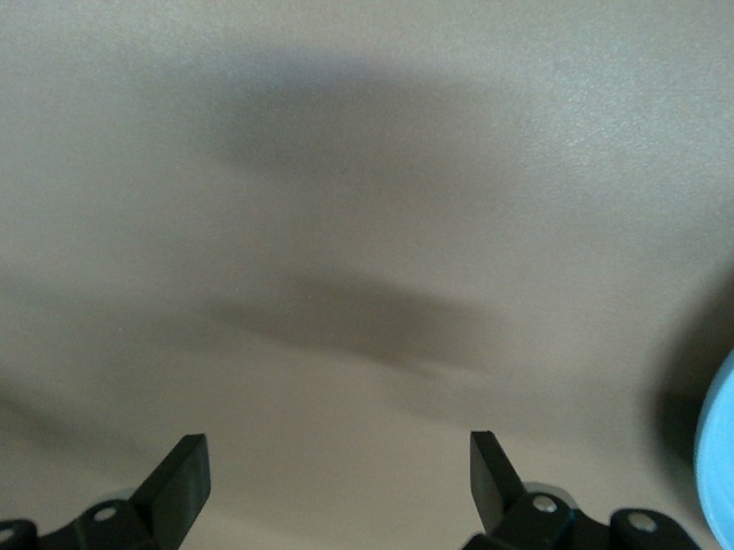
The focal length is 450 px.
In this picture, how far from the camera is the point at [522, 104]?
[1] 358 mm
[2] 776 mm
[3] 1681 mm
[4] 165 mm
[4]
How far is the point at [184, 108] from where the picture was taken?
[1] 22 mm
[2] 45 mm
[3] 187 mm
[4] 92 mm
[3]
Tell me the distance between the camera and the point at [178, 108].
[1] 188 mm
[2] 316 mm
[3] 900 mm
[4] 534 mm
[1]
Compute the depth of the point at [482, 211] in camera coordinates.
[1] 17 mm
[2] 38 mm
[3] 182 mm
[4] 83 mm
[3]
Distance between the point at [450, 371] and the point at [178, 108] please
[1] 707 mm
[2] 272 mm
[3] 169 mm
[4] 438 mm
[3]
